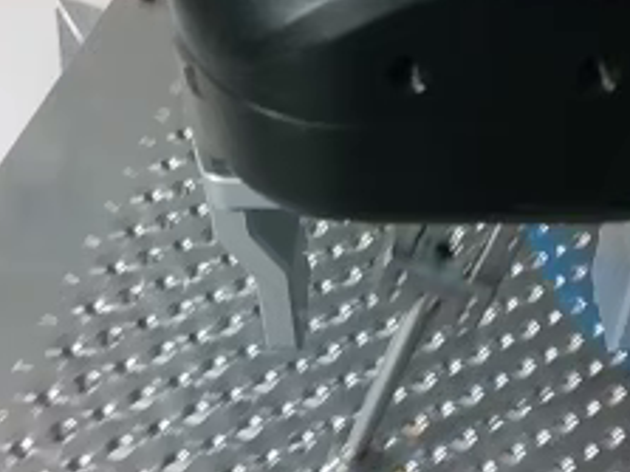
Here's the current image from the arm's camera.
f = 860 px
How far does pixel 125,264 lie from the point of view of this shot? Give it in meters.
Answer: 0.352 meters
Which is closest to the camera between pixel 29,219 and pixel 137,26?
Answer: pixel 29,219
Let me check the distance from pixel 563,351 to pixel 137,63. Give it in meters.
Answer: 0.239 meters
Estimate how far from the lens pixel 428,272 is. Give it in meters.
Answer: 0.215 meters
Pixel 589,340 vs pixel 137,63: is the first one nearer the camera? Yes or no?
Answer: yes
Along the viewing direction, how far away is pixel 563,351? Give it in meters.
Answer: 0.356 meters
